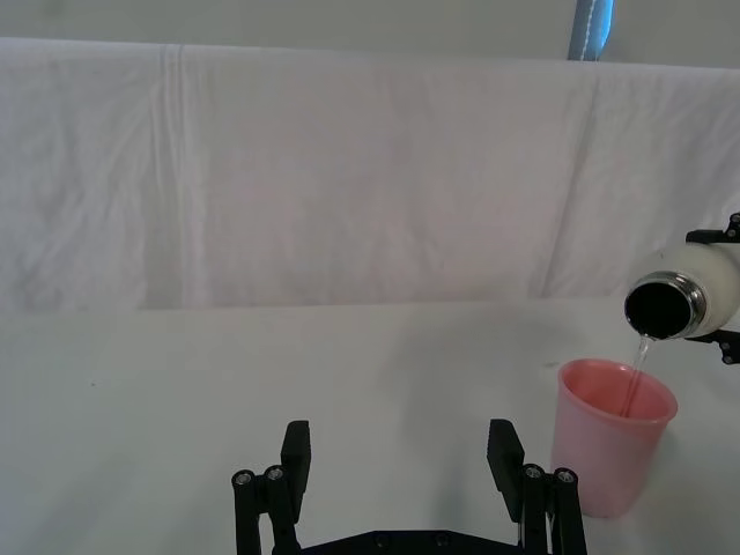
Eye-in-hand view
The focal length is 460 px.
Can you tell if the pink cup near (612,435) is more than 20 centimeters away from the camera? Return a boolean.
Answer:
true
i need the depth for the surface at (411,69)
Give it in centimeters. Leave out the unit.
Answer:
52.1
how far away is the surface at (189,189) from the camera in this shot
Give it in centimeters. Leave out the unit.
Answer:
54.8
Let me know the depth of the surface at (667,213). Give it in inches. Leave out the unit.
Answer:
25.1
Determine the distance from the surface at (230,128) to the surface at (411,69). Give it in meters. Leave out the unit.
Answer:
0.217
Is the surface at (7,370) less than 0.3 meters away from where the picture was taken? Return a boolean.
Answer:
false
